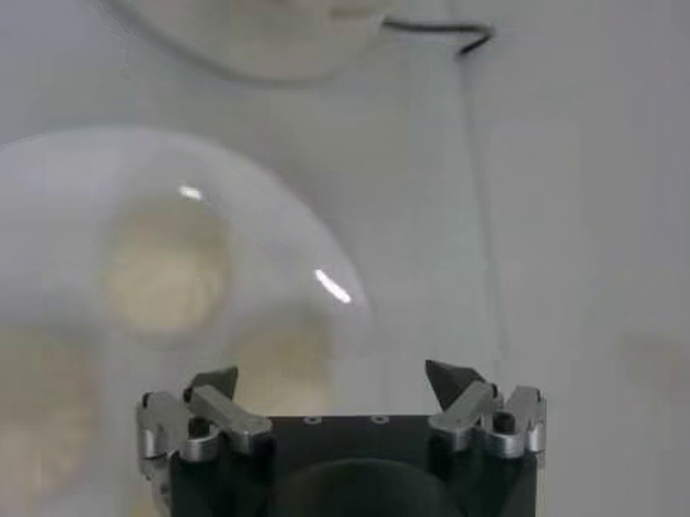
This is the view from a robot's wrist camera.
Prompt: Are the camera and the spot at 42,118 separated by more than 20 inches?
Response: nope

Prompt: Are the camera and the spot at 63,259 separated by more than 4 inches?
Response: yep

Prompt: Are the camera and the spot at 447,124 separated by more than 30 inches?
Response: nope

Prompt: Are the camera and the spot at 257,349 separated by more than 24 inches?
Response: nope

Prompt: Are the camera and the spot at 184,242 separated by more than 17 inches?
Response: nope

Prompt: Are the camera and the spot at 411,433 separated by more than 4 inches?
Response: yep

